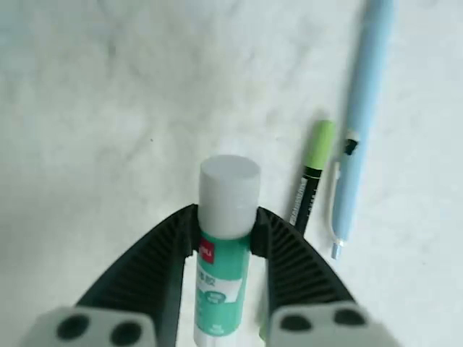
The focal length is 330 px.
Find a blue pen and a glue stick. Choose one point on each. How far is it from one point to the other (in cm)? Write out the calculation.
Blue pen: pixel (358, 123), depth ≈ 18.0 cm
Glue stick: pixel (229, 189), depth ≈ 11.7 cm
Difference across the image ≈ 7.7 cm
Depth difference = 18.0 - 11.7 = 6.3 cm
Total distance = sqrt(difference across the image^2 + depth difference^2) = sqrt(7.7^2 + 6.3^2) = 9.9 cm
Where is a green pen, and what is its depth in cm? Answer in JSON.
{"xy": [311, 173], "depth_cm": 18.5}
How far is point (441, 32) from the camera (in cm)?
17.1
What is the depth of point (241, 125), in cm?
17.8
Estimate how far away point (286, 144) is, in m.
0.183
